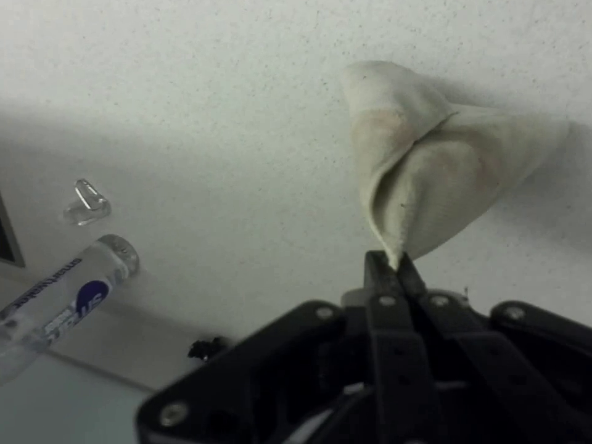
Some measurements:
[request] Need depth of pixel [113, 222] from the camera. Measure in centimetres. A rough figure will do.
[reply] approx. 68 cm
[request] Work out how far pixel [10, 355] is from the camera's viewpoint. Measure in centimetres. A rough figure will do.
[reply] approx. 56 cm
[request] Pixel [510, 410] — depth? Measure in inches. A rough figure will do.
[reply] approx. 3 in
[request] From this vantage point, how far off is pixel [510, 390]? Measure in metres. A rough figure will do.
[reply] approx. 0.08 m
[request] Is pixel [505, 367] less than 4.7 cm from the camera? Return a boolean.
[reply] false
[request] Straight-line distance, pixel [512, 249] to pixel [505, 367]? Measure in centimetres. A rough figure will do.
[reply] approx. 42 cm
